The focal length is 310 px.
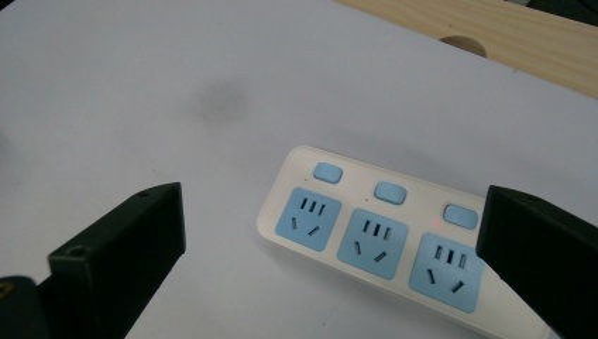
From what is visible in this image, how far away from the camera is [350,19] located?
0.298m

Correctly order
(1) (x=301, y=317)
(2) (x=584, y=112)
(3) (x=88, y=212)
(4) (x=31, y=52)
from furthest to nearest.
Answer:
1. (4) (x=31, y=52)
2. (3) (x=88, y=212)
3. (2) (x=584, y=112)
4. (1) (x=301, y=317)

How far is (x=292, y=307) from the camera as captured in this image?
7.79 inches

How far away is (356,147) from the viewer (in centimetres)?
23.9

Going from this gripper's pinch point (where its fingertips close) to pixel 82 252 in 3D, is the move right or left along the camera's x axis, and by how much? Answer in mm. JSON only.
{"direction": "left", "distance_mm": 50}

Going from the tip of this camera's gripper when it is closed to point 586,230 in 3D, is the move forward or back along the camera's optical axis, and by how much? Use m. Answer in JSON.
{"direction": "back", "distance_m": 0.046}

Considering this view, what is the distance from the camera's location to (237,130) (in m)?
0.268

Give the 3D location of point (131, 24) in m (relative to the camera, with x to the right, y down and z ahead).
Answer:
(-0.200, -0.173, 0.366)

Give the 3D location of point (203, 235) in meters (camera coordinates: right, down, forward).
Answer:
(-0.072, 0.050, 0.232)

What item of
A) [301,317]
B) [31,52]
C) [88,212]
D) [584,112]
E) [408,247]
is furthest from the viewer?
[31,52]

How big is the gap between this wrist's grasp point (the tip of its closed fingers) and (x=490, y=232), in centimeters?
5.4

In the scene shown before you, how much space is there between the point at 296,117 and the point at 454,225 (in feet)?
0.481

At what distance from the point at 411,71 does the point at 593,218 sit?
159 millimetres

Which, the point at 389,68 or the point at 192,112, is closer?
the point at 389,68

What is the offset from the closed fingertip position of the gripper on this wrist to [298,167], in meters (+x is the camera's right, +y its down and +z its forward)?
(-0.009, -0.008, 0.097)

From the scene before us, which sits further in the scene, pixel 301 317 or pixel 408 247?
pixel 301 317

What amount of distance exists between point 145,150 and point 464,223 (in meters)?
0.260

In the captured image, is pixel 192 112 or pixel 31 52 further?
pixel 31 52

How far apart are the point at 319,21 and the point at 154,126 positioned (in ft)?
0.624

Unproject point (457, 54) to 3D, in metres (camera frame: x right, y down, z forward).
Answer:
(0.134, -0.097, 0.257)

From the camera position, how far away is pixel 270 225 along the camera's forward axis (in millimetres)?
196

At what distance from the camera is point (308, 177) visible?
20.5 cm

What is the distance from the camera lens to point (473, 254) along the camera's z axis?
165mm

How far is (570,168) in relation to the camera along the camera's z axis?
0.202 m

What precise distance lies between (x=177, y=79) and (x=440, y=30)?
26.7cm

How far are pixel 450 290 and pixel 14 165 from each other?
1.301 feet

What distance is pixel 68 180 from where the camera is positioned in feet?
0.927
